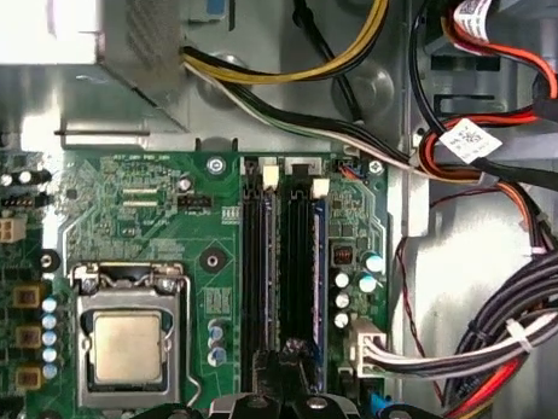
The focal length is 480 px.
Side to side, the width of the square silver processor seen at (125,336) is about 3 cm.
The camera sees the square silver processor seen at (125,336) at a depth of 21 cm.
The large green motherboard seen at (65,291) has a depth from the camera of 22 cm.
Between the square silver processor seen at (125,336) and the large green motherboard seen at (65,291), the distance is 3 cm.
